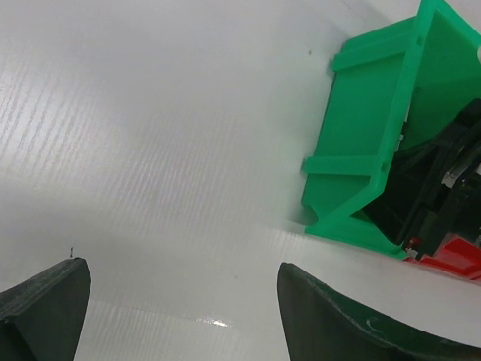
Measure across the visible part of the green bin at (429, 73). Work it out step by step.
Physical span: about 18.4 cm
Edges: (324, 236), (453, 11)
Span in the image = sqrt((453 - 324)^2 + (236 - 11)^2) = 259 px
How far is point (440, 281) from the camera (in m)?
0.437
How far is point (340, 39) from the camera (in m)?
0.326
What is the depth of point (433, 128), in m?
0.351
